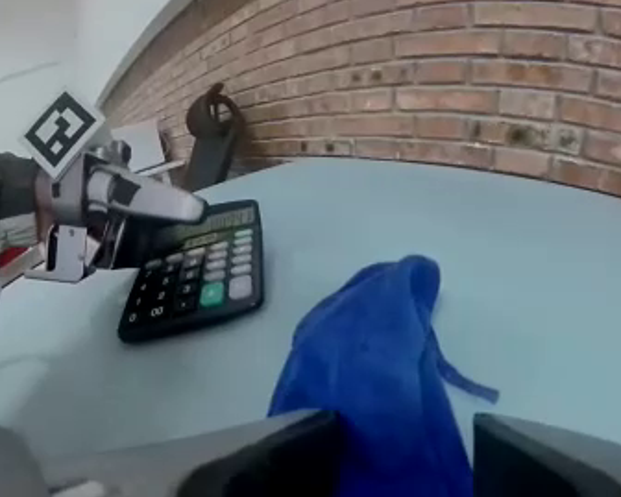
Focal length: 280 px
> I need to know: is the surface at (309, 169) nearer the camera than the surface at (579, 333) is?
no
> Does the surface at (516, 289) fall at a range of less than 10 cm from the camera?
no
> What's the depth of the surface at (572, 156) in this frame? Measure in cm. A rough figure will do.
around 37 cm
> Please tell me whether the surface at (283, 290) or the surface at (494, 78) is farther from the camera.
the surface at (494, 78)
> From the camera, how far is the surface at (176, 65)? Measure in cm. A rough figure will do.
around 132 cm
